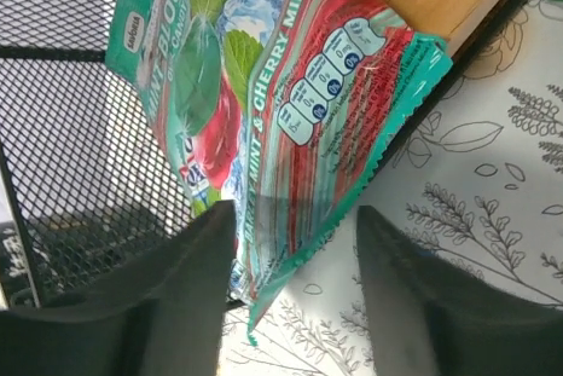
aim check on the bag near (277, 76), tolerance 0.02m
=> no
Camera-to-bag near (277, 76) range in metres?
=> 0.136m
